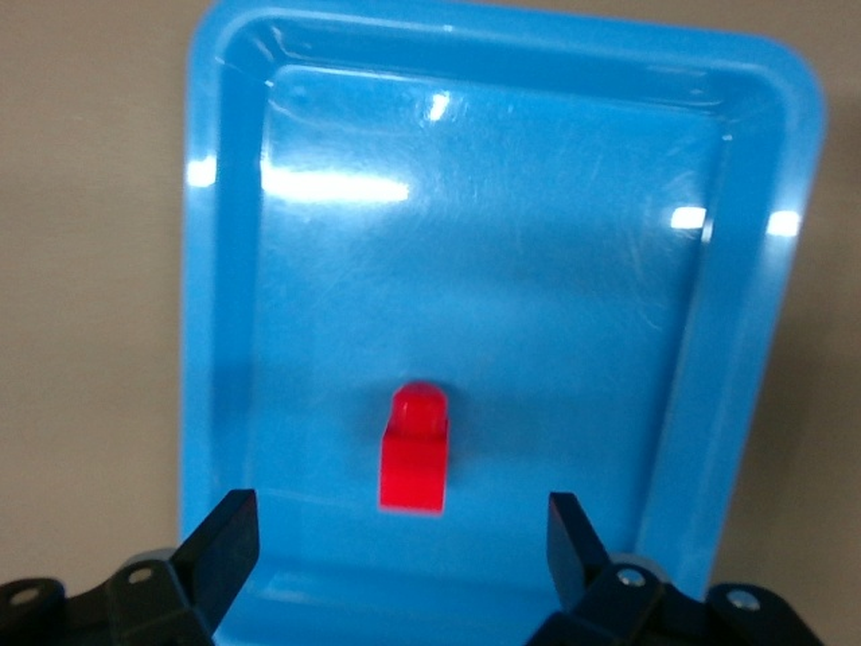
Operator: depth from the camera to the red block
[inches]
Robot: 9.4 inches.
